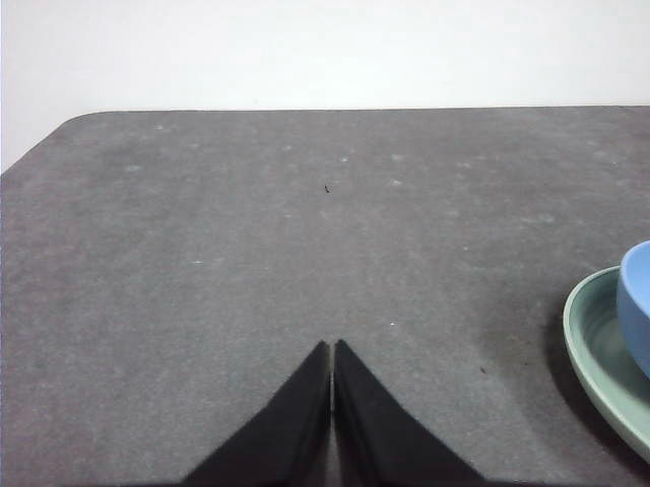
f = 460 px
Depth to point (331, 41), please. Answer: roughly 652 millimeters
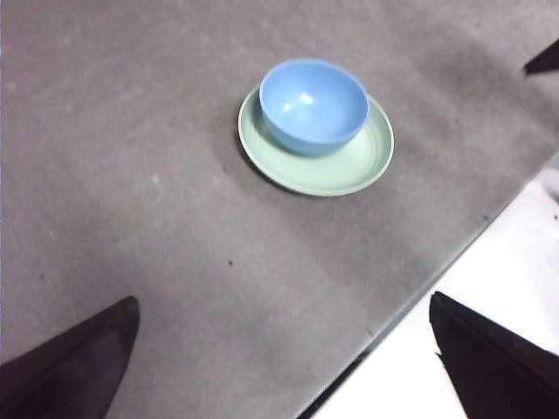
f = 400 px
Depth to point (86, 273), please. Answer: roughly 393 millimeters
